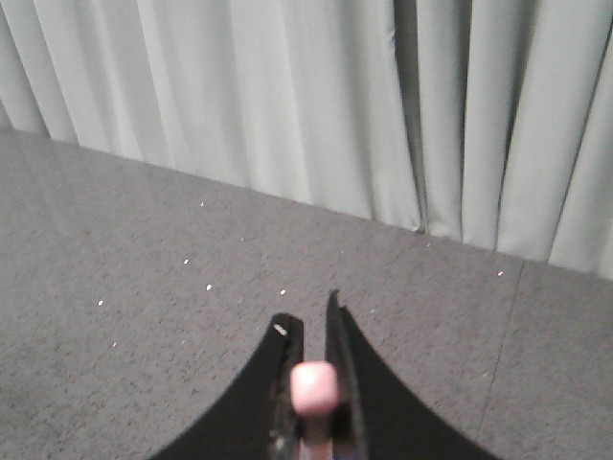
the spot at (117, 162) observed depth ... 40.2 inches.
nearer of the spot at (78, 384) and the spot at (245, 125) ... The spot at (78, 384).
viewer distance to the spot at (183, 64) ... 31.4 inches.
est. distance the spot at (24, 132) to the spot at (599, 437) ... 50.8 inches.
front-most of the spot at (67, 140), the spot at (599, 437) ... The spot at (599, 437).
distance between the spot at (67, 140) and the spot at (78, 384) ... 29.4 inches.
distance from camera to the spot at (24, 132) ... 46.5 inches.
